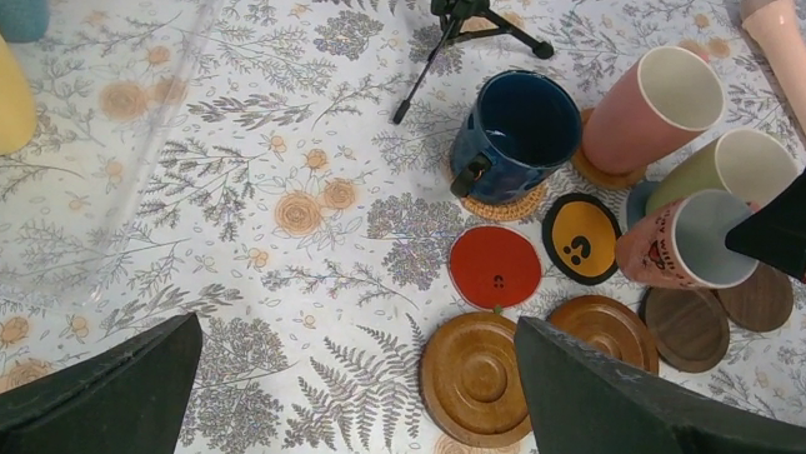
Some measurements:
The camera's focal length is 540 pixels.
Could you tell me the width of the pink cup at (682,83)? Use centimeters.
7 centimeters
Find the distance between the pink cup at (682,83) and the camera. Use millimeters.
465 millimeters
